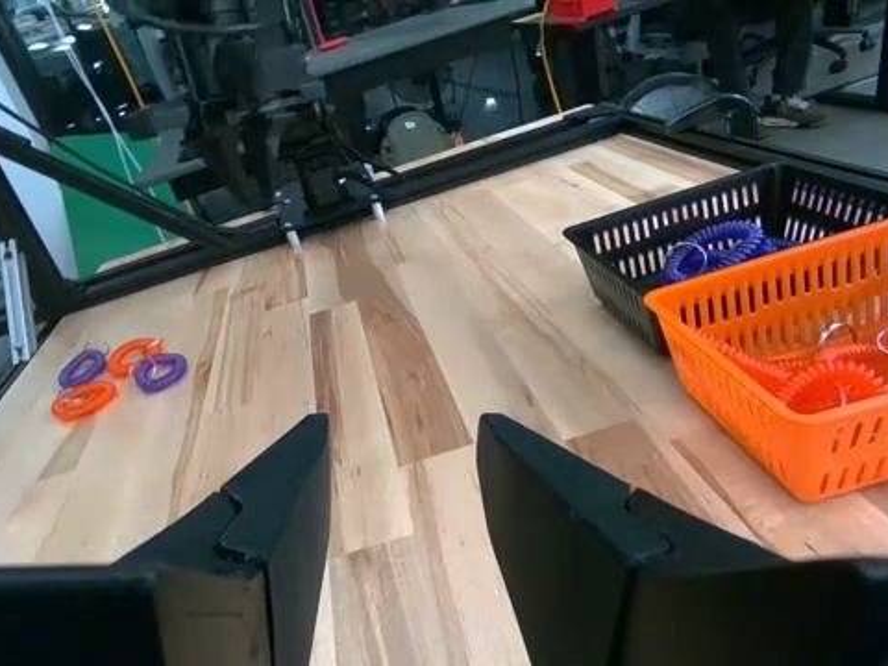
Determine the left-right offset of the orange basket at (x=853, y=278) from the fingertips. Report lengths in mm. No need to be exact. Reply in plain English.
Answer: About 243 mm right, I think.
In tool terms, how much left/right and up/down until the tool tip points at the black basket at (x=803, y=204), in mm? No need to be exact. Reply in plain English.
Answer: 274 mm right and 1 mm up in the gripper's frame.
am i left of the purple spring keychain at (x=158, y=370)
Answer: No.
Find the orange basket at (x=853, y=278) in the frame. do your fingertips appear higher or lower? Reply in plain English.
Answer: The fingertips are lower in the frame.
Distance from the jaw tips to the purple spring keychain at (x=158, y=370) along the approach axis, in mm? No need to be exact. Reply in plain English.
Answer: 375 mm more.
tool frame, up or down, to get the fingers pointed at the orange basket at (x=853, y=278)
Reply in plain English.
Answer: For pointing at the orange basket at (x=853, y=278), the required vertical shift in the end effector's frame is down.
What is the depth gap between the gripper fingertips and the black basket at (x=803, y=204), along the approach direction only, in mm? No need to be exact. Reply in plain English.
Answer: The black basket at (x=803, y=204) is 290 mm ahead.
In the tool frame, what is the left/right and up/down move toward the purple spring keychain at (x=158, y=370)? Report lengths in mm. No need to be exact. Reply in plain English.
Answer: To line the gripper up with the purple spring keychain at (x=158, y=370) in its own frame, it should move 181 mm left and 153 mm down.
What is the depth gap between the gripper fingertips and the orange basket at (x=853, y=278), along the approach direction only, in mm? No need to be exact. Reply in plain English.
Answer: 200 mm from the fingertips.
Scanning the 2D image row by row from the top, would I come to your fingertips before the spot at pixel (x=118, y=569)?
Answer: Yes.
